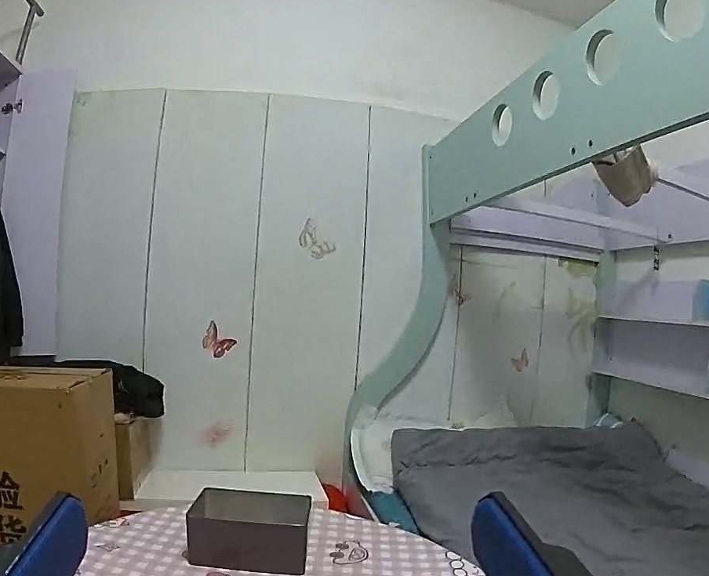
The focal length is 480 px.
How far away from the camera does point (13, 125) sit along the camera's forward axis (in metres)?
1.441

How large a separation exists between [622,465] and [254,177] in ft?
5.458

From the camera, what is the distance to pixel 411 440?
1537 millimetres

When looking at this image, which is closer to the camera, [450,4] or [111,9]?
[111,9]

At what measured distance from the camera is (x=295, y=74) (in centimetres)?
181.4

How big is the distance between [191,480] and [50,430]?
29.12 inches

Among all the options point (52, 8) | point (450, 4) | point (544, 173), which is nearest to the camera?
point (544, 173)

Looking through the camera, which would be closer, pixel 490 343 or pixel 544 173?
pixel 544 173

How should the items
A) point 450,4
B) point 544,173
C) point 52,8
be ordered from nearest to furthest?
point 544,173 → point 52,8 → point 450,4

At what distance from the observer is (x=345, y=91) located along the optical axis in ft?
6.084

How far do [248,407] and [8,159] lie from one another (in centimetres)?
132.5

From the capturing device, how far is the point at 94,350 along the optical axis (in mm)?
1573

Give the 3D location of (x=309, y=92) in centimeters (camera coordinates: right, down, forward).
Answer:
(-15.4, -78.3, 182.1)

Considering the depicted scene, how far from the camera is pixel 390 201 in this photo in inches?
72.60

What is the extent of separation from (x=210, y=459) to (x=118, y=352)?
0.526m

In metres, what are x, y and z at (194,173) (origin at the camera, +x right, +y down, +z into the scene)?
(-0.570, -0.434, 1.691)

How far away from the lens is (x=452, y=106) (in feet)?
6.423

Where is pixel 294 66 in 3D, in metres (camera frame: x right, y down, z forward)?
(-0.209, -0.904, 1.816)

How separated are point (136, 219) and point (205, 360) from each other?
583mm

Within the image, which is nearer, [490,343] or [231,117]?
[231,117]

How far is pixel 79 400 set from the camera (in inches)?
37.34

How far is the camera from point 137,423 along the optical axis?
4.631 feet

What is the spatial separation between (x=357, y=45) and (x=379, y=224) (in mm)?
792
